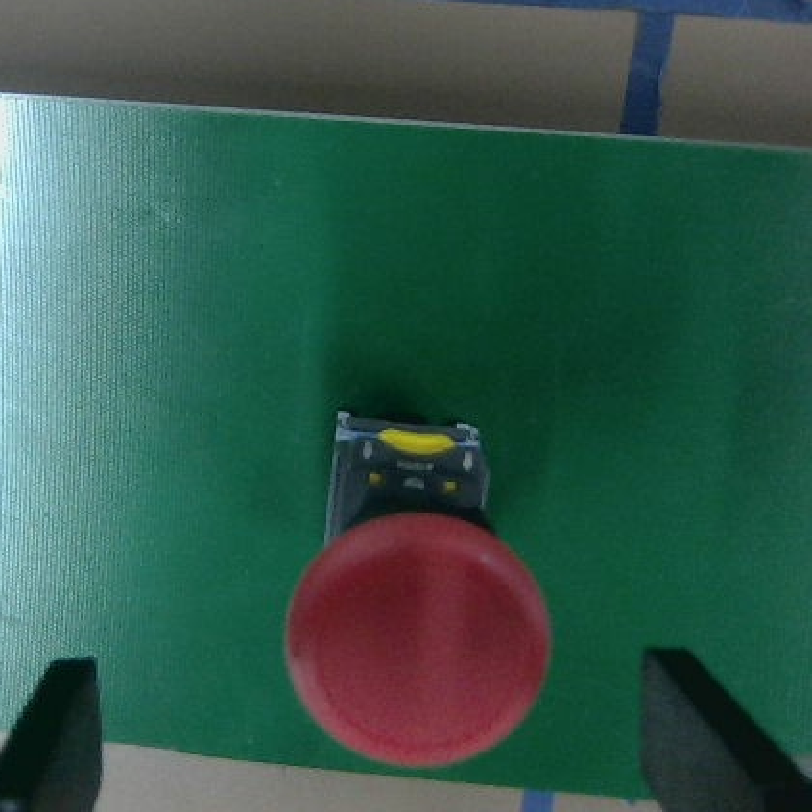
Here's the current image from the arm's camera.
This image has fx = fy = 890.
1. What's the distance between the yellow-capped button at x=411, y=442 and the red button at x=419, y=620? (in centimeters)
3.9 centimeters
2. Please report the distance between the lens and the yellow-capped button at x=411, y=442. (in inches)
7.1 inches
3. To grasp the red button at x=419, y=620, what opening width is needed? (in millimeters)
46 millimeters
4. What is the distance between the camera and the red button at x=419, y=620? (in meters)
0.155 meters
